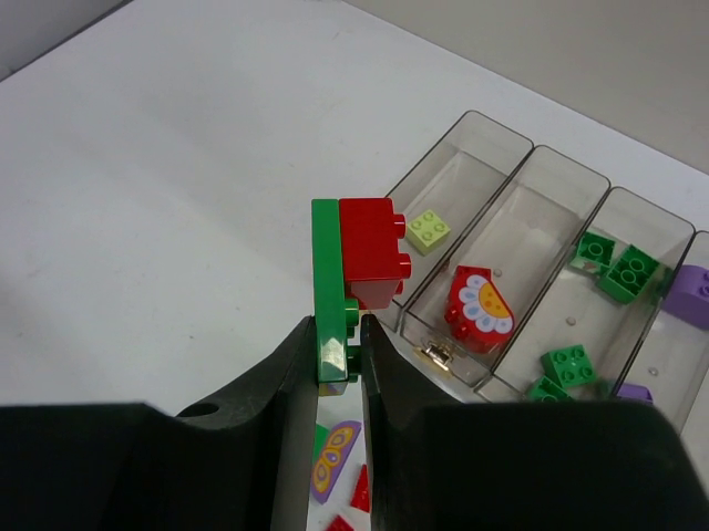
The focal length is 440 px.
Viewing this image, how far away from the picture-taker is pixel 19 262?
443mm

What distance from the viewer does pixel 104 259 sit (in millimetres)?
443

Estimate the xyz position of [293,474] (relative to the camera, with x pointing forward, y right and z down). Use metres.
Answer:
(0.080, -0.012, 0.038)

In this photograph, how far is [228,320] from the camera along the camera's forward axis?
0.411m

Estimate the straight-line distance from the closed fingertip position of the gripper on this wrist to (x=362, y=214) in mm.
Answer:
40

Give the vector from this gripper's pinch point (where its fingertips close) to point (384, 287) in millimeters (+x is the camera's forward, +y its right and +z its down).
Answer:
(2, 15, -13)

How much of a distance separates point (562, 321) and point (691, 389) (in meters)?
0.118

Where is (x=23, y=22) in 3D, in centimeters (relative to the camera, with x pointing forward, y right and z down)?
(62.0, -47.6, -35.2)

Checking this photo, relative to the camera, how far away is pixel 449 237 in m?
0.447

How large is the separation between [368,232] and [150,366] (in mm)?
323

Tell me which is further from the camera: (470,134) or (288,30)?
(288,30)

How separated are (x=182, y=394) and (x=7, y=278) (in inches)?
9.03

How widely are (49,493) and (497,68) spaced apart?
617 mm

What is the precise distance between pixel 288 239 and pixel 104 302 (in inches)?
7.39

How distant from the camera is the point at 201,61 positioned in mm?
576

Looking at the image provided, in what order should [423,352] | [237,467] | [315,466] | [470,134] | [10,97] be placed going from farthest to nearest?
1. [10,97]
2. [470,134]
3. [423,352]
4. [315,466]
5. [237,467]

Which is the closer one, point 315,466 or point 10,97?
point 315,466

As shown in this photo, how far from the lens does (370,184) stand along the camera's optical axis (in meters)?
0.480

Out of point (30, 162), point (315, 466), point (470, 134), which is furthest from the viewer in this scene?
point (30, 162)

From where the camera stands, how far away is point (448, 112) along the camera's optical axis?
0.526 metres

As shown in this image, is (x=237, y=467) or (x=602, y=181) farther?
(x=602, y=181)

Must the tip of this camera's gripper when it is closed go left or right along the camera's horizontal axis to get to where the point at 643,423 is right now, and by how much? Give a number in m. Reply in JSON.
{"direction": "right", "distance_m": 0.027}

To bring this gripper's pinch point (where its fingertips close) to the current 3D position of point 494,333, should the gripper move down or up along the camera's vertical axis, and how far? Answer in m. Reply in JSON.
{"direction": "down", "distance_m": 0.032}

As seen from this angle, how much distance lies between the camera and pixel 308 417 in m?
0.106

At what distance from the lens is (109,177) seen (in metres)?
0.491

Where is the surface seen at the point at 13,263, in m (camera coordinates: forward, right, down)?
(0.442, -0.350, -0.005)

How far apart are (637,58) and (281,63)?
0.409m
